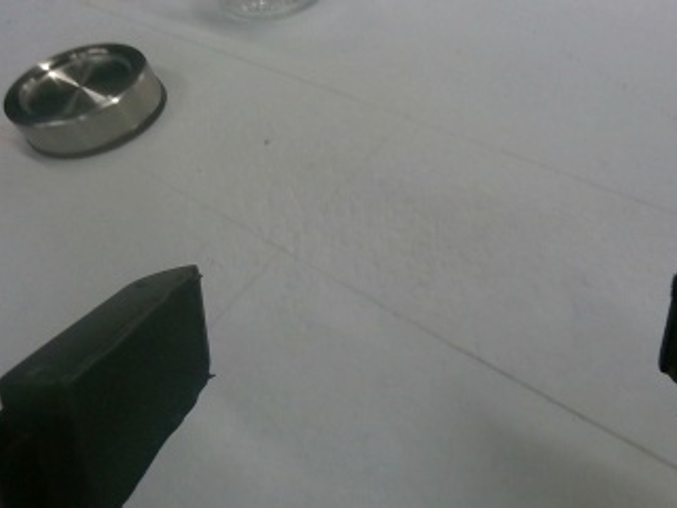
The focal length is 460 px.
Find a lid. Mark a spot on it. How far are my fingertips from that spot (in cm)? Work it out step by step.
Where the fingertips would meet: at (427, 280), depth ≈ 11.2 cm
Lid: at (83, 98), depth ≈ 22.6 cm
Ahead = object depth - fingertip depth = 22.6 - 11.2 = 11.4 cm
Right of the fingertips ≈ -16.1 cm
Down from the fingertips ≈ -8.3 cm
Straight-line distance = √(ahead² + right² + down²) = √(11.4² + (-16.1)² + (-8.3)²) = 21.4 cm
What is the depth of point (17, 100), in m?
0.226
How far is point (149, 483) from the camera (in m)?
0.139
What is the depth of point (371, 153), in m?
0.212
